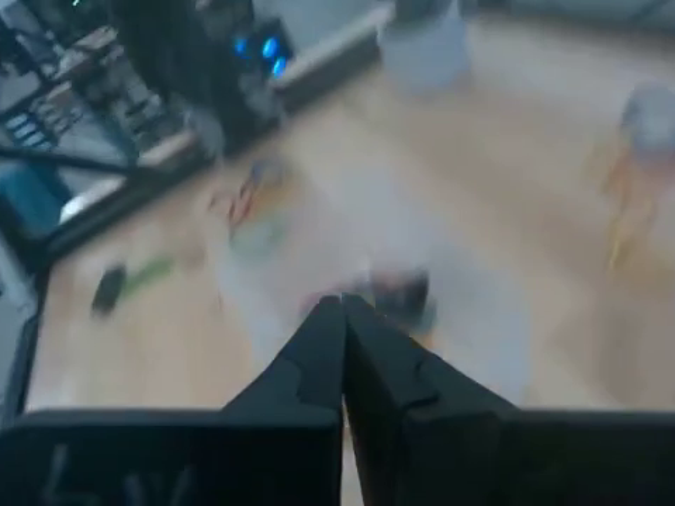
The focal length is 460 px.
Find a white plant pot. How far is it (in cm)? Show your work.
Position in the image: (423, 48)
Opposite edges: (385, 65), (464, 41)
Span in the image = sqrt((464 - 385)**2 + (65 - 41)**2) = 83 px
Actual span ~ 9.3 cm
Depth = focal length * actual span / span in the image = 460 * 9.3 / 83 = 51.5 cm
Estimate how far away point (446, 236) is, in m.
0.374
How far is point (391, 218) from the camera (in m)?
0.419
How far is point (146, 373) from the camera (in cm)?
41.7
